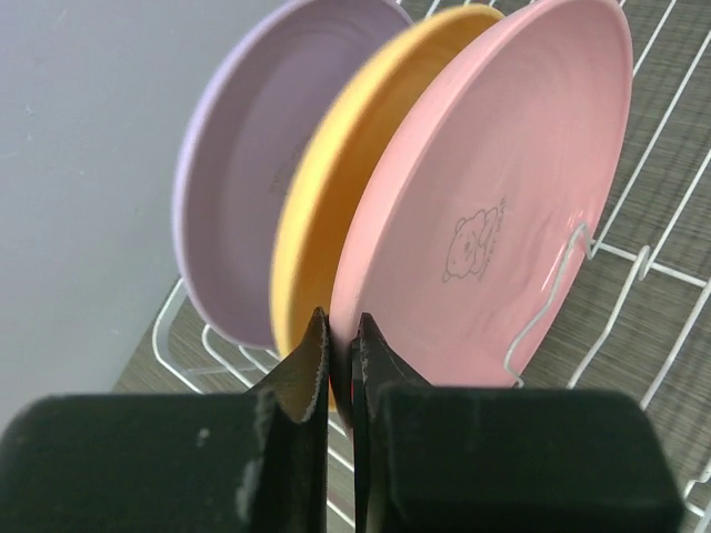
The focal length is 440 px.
(1) what is distance of the pink plate at pixel (x=500, y=167) to the camera
(Unit: mm)
Solution: 173 mm
(2) ok so pixel (x=606, y=29) and pixel (x=126, y=253), which one is further away from the camera in this shot
Solution: pixel (x=126, y=253)
(3) Depth estimate for pixel (x=69, y=173), please. (Unit: mm)
Solution: 324 mm
(4) Measured from the camera, is pixel (x=527, y=486) farther than pixel (x=321, y=183)? True or false?
Solution: false
(5) What's the z-distance of pixel (x=28, y=295) from the camera, in mm?
Solution: 335 mm
(6) How far is pixel (x=591, y=312) from where the picture was taken, in mm?
Solution: 275 mm
(7) what is distance between the pink plate at pixel (x=500, y=167) and pixel (x=591, y=312)
(Unit: mm)
Solution: 153 mm
